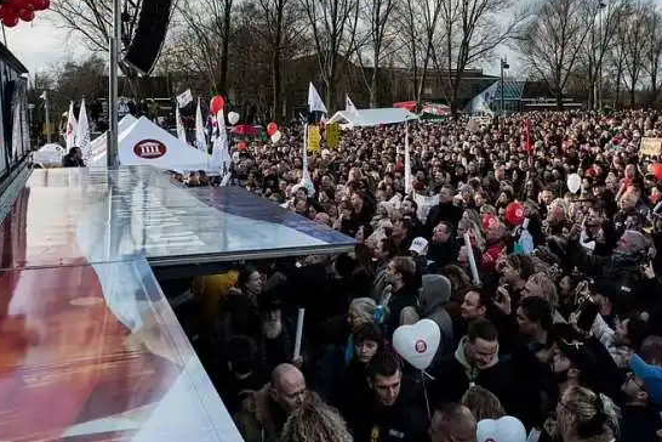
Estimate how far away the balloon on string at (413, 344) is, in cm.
398.2
